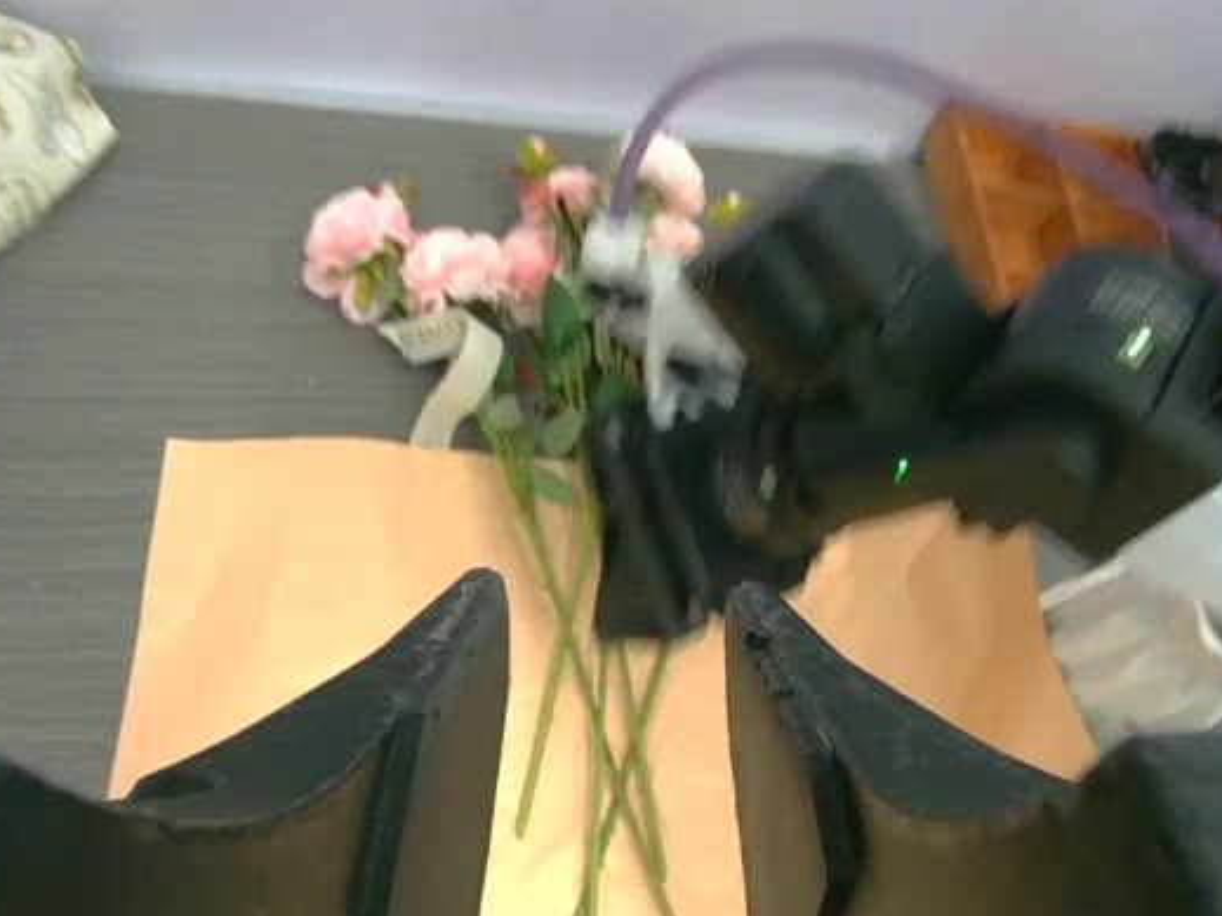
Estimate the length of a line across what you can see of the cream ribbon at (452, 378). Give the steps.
Actual size: about 6.3 cm
Opposite edges: (434, 314), (463, 418)
Size in the image = sqrt((463 - 434)^2 + (418 - 314)^2) = 108 px
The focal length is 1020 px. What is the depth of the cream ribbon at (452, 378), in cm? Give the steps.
Distance = focal length * actual size / size in the image = 1020 * 6.3 / 108 = 59.5 cm
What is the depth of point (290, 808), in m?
0.061
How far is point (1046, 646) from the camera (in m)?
0.481
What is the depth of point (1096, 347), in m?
0.268
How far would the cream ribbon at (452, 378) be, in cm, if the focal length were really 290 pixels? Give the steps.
Distance = focal length * actual size / size in the image = 290 * 6.3 / 108 = 16.9 cm
